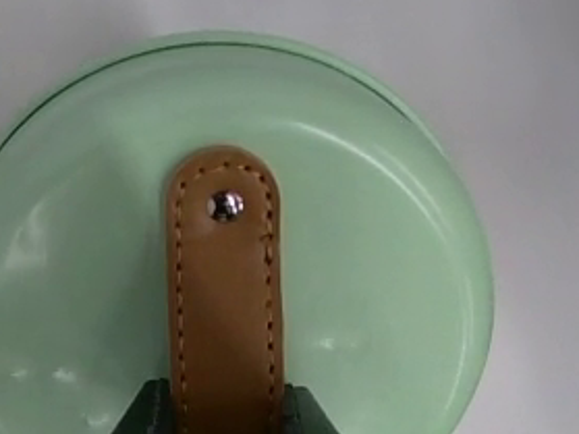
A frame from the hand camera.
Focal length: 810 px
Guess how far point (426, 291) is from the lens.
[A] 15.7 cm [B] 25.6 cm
[A] 15.7 cm
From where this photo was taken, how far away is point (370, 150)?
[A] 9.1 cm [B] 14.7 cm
[B] 14.7 cm
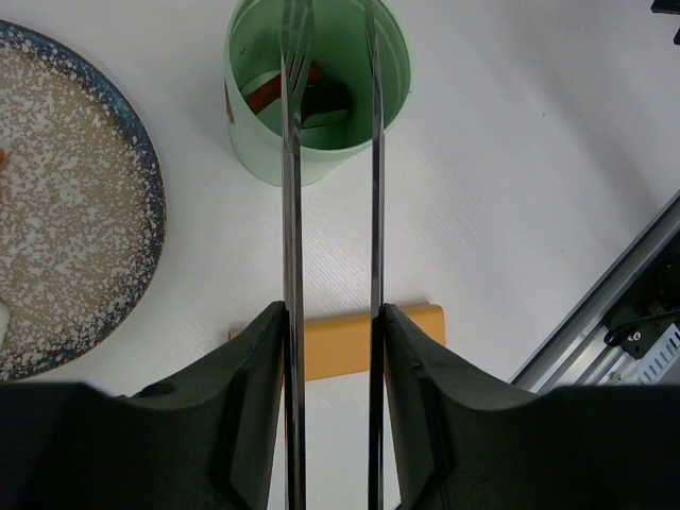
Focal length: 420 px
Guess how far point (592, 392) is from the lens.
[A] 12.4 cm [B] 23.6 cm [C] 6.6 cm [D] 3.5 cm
[D] 3.5 cm
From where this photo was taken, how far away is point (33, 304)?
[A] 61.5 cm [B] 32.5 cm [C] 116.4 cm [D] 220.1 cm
[B] 32.5 cm
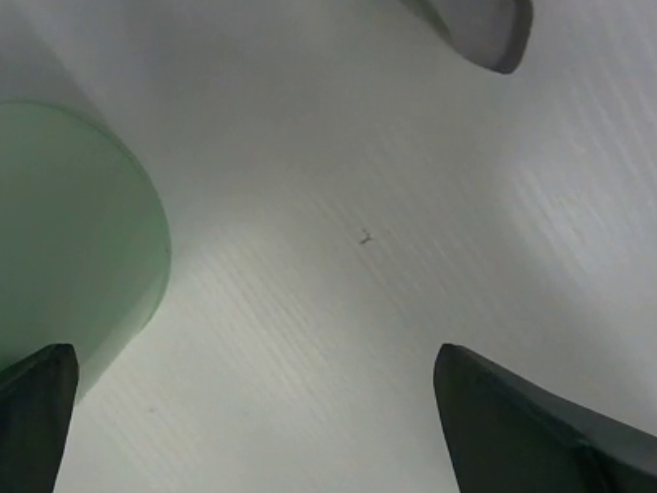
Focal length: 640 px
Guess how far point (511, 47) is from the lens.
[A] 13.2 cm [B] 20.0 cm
[B] 20.0 cm
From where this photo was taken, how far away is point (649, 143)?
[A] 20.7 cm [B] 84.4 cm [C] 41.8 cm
[A] 20.7 cm
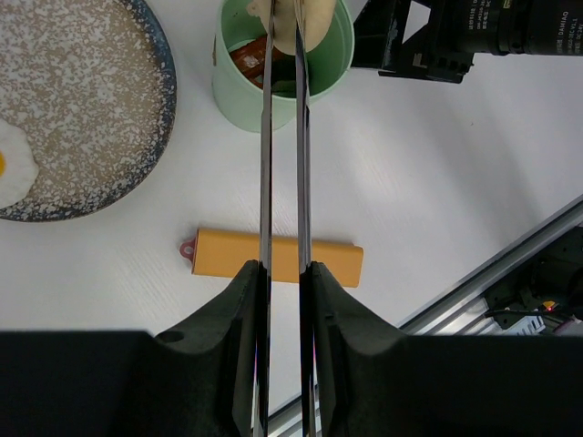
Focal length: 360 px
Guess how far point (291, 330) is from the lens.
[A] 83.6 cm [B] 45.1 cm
[B] 45.1 cm
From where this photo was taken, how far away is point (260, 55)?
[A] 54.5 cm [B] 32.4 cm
[B] 32.4 cm
